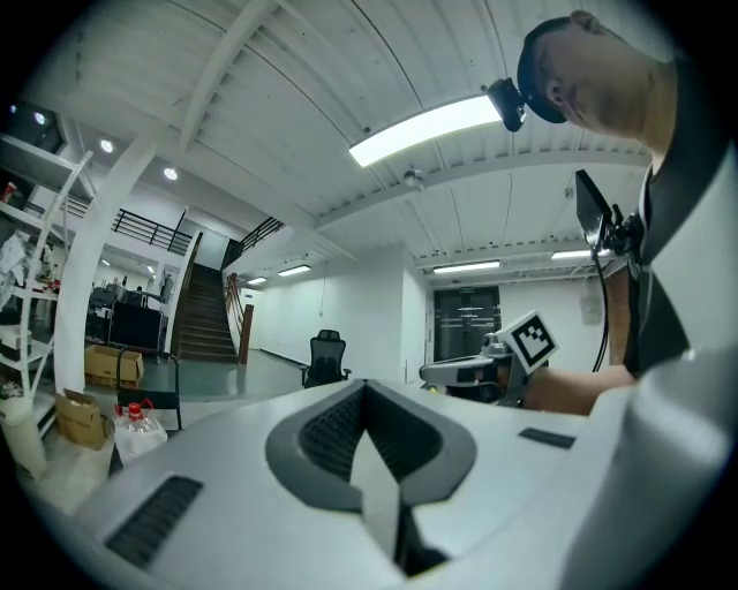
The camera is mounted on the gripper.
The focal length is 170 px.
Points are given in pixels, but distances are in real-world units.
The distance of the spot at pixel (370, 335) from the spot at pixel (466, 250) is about 2.5m.
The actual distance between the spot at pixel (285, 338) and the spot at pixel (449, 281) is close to 4.8m.
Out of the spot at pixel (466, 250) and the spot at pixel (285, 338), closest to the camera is the spot at pixel (466, 250).
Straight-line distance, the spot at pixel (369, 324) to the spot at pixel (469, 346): 3.2m.
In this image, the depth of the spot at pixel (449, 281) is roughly 4.6m.
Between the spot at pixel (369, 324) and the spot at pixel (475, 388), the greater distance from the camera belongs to the spot at pixel (369, 324).
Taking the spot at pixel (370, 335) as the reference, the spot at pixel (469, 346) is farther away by 1.3m.
